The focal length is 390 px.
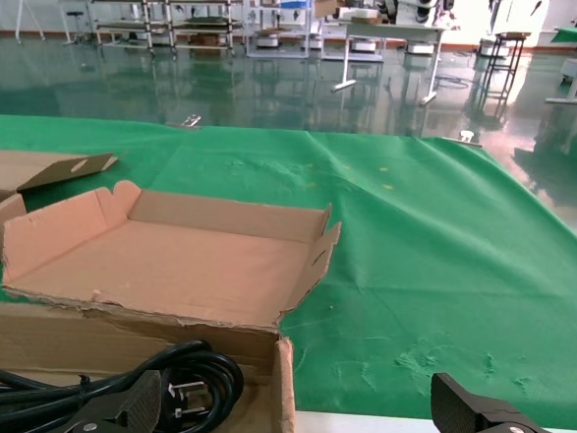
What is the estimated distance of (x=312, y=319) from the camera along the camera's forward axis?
320 millimetres

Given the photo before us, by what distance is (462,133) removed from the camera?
262.7 centimetres

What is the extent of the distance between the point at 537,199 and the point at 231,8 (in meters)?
4.840

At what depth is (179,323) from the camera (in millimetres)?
263

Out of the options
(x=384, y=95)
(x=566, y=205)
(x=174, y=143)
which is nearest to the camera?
(x=174, y=143)

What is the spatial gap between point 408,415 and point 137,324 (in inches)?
7.69

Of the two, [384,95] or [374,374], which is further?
[384,95]

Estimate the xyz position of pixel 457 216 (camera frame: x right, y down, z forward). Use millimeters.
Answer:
(202, 1, 462)

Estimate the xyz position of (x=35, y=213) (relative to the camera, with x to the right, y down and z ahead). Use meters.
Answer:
(-0.225, -0.003, 0.338)

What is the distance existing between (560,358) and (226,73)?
4.110m

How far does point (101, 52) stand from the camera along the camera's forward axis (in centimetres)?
474.2

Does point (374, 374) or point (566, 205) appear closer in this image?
point (374, 374)

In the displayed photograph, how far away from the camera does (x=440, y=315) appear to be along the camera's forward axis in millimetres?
325

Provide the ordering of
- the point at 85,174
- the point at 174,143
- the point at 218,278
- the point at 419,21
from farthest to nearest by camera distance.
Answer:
the point at 419,21, the point at 174,143, the point at 85,174, the point at 218,278

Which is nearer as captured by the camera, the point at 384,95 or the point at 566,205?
the point at 566,205

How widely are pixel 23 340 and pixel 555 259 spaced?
1.594ft

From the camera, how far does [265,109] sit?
10.178 ft

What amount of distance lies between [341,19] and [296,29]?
186.1cm

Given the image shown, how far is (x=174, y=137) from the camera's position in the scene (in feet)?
2.231

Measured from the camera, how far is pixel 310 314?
325mm

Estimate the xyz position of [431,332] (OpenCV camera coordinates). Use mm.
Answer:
(115, 94, 310)

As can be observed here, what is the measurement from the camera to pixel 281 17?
4.663 meters

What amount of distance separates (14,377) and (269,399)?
168 mm
